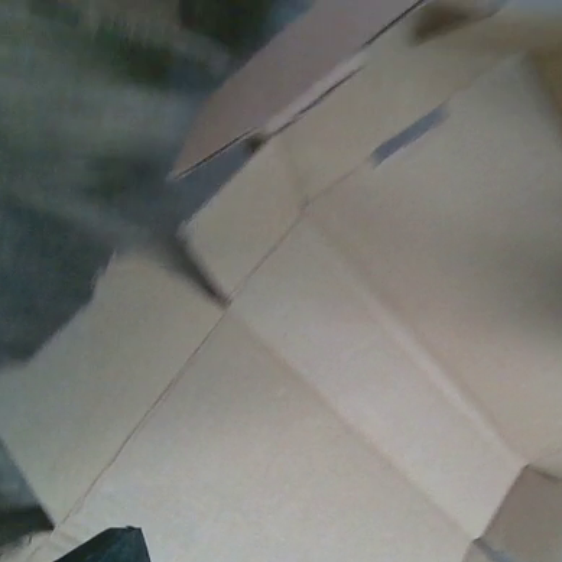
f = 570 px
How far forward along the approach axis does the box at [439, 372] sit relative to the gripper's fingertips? 17.1 cm
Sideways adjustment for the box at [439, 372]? right by 3.6 cm
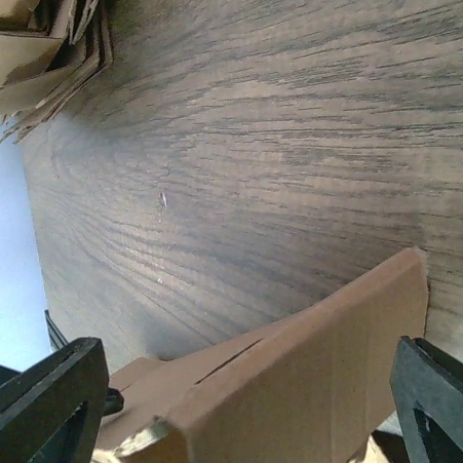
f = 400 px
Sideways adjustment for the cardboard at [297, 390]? right by 1.2 cm
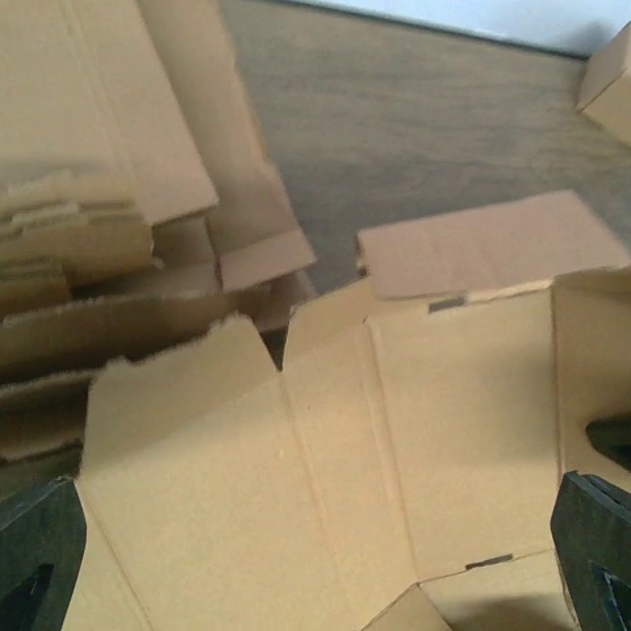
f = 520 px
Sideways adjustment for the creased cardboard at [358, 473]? right by 2.1 cm
